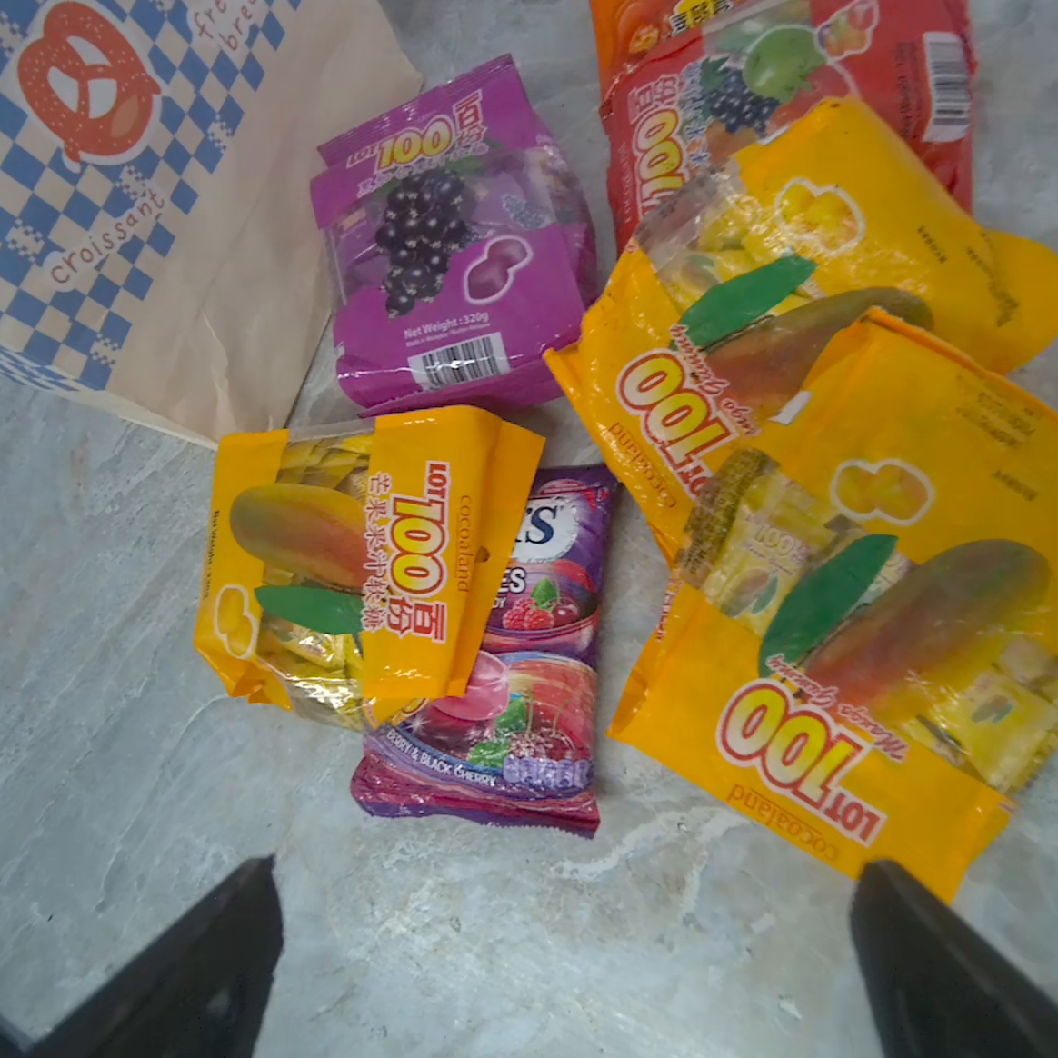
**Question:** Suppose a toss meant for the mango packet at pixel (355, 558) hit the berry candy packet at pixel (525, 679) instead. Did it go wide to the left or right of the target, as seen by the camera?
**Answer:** right

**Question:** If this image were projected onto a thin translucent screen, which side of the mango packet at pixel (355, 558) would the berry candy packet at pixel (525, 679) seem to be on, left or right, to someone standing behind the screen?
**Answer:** left

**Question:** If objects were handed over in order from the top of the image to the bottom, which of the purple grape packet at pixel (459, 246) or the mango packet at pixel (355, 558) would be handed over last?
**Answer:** the mango packet

